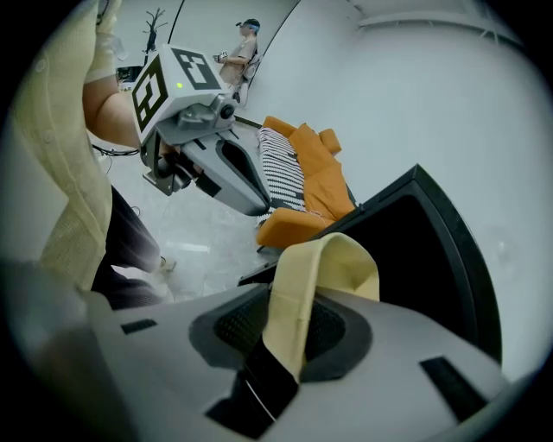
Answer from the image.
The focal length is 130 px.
1. Tell me how far it is between the spot at (278, 211) and the spot at (194, 300). (Unit: inches)
About 25.4 inches.
2. Say the depth of the spot at (338, 183). (Unit: inches)
Close to 37.9 inches.
3. which is nearer, the spot at (194, 300) or the spot at (278, 211)
Closer: the spot at (194, 300)
4. From the camera's viewpoint, is the spot at (330, 118) closer in than the spot at (249, 261)?
no
